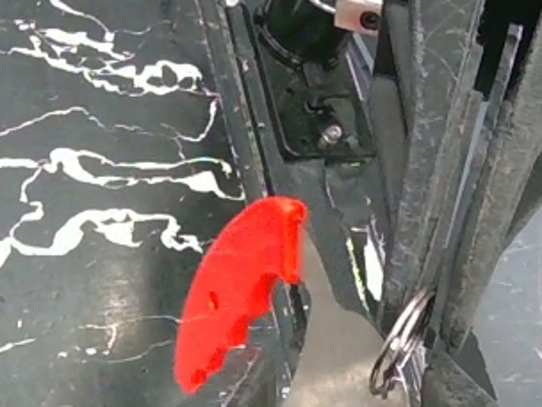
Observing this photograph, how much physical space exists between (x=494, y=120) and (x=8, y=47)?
362 millimetres

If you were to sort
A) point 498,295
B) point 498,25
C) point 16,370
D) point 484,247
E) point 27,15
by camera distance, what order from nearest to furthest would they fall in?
point 484,247 → point 498,25 → point 16,370 → point 27,15 → point 498,295

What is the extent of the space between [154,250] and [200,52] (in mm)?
151

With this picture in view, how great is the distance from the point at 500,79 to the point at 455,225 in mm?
28

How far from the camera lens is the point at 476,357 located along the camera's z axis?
1.435 feet

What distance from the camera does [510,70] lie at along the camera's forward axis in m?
0.12

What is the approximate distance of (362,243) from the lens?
452mm

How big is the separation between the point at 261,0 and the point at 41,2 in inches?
5.68

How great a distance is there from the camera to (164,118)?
442mm

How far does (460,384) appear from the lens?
11.4cm

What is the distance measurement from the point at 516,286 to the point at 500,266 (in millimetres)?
18

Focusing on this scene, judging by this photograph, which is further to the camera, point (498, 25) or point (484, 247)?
point (498, 25)

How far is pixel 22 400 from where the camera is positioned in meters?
0.33

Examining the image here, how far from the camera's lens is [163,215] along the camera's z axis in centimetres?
41.0

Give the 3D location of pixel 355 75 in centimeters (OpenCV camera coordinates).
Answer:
(6.1, -9.0, 50.8)

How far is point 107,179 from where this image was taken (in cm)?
40.8

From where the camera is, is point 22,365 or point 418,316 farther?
point 22,365

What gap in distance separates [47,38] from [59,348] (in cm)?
19.2

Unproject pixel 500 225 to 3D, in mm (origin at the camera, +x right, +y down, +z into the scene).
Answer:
(41, 4, 123)

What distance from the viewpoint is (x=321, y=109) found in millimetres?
484

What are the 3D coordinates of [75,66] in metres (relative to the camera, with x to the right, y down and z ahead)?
(-0.114, -0.079, 0.438)

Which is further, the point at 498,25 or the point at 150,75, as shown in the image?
the point at 150,75

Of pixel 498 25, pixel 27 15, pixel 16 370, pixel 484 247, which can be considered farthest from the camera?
pixel 27 15
